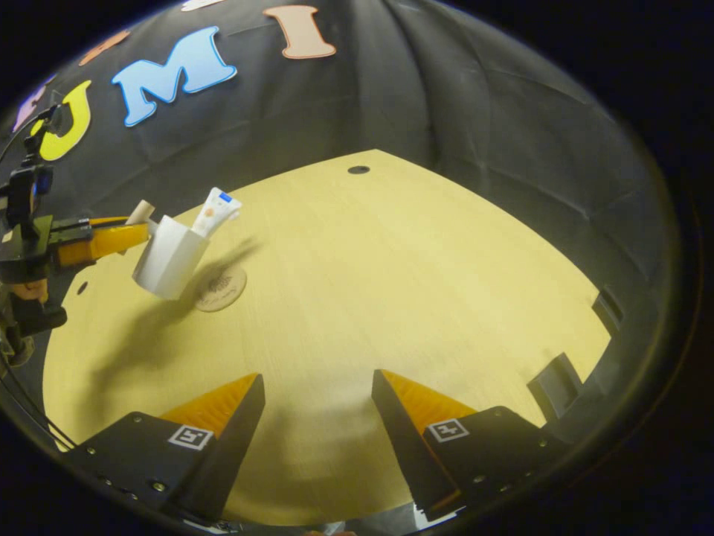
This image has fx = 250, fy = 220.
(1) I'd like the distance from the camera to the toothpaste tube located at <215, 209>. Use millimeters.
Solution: It's 234 millimeters away.
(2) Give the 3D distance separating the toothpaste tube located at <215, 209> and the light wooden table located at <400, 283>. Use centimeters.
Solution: Straight line: 22.7 centimeters.
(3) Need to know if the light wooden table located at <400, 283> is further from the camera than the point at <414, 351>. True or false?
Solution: True
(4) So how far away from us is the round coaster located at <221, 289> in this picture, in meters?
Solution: Approximately 0.276 meters.
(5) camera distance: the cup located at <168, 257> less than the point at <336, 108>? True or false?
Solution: True
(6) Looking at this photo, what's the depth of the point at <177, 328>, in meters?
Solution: Roughly 0.232 meters from the viewpoint.
